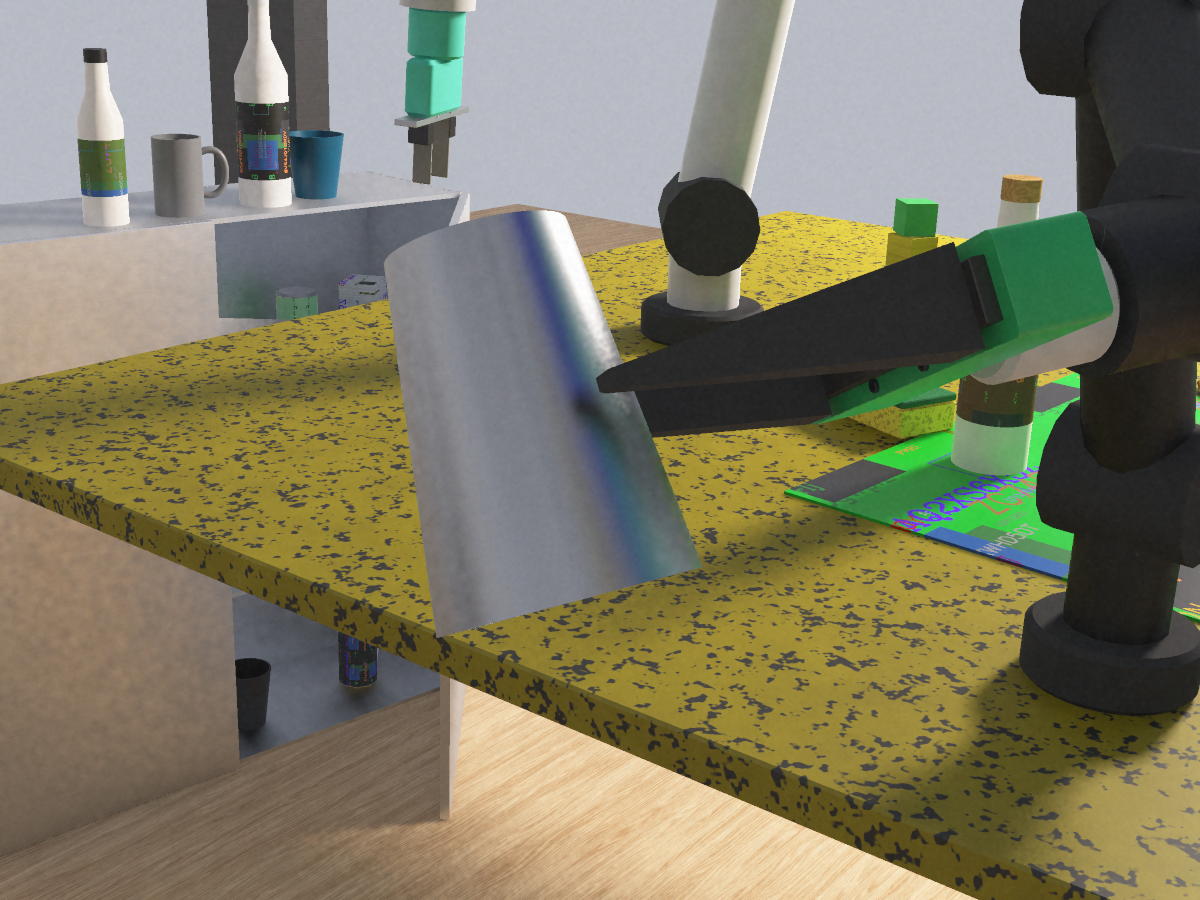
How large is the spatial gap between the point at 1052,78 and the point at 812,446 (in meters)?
0.585

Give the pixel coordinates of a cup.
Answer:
(522, 426)

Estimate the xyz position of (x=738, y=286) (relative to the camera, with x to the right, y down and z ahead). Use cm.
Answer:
(14.3, -16.9, 159.8)

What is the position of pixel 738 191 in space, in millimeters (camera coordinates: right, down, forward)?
(137, -256, 1528)

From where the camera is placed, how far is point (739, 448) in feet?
4.186

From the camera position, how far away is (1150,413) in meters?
0.802

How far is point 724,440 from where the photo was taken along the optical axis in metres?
1.295

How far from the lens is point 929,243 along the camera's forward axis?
163.0cm

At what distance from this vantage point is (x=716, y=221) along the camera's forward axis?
5.043 feet

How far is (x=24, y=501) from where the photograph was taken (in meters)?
2.066

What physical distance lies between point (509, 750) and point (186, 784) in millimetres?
508

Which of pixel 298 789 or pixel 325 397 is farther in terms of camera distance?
pixel 298 789

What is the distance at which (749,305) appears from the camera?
1.614m

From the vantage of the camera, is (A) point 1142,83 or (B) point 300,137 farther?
(B) point 300,137

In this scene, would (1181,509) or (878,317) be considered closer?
(878,317)

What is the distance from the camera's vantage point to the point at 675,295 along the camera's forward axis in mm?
1594

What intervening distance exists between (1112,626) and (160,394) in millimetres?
856

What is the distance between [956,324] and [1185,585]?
0.652 metres
